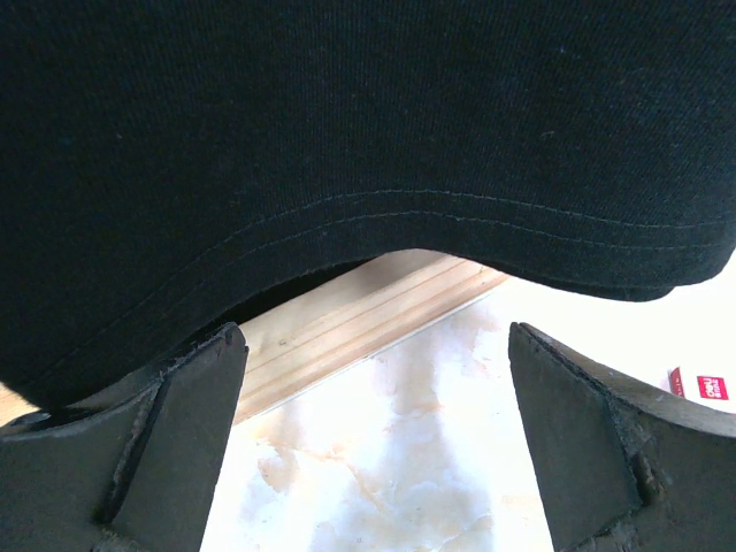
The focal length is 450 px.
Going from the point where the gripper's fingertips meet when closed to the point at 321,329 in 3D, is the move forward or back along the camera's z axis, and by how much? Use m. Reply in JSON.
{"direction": "forward", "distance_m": 0.042}

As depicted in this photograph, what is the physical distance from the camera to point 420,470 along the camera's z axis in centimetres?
19.6

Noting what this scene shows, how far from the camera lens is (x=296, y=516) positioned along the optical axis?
0.192 meters

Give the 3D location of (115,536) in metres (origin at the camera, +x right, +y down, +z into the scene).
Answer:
(-0.046, 0.046, 0.079)

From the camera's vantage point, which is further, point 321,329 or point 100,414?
point 321,329

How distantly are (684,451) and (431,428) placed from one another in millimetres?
152

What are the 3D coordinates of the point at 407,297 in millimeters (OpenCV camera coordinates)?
(16, 9, 208)

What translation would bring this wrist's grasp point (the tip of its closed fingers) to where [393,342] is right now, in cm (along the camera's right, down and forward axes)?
(0.9, 1.5, 8.4)

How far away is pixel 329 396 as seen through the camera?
0.222 metres

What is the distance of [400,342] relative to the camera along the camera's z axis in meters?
0.234

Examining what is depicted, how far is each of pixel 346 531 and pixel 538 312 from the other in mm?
140

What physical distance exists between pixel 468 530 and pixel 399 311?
9.6 centimetres

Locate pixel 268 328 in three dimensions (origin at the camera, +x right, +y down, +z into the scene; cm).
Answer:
(-4.3, 2.1, 18.2)

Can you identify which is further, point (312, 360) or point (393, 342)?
point (393, 342)

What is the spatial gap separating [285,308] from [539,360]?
0.105 m

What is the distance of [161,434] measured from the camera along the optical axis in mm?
93

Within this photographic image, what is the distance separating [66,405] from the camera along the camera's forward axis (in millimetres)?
83

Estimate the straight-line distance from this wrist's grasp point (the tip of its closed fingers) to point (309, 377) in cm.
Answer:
8.2

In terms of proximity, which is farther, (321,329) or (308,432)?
(308,432)

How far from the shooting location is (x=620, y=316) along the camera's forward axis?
0.742 ft

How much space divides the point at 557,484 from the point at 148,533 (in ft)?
0.299

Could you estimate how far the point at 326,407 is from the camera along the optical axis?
0.218 meters

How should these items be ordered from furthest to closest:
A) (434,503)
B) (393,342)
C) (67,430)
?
(393,342) > (434,503) > (67,430)

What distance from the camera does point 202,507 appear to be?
0.114 metres

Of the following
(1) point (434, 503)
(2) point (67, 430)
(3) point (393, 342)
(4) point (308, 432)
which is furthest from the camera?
(3) point (393, 342)

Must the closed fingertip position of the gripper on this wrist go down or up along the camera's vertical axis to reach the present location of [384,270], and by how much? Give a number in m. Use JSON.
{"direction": "up", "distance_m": 0.022}
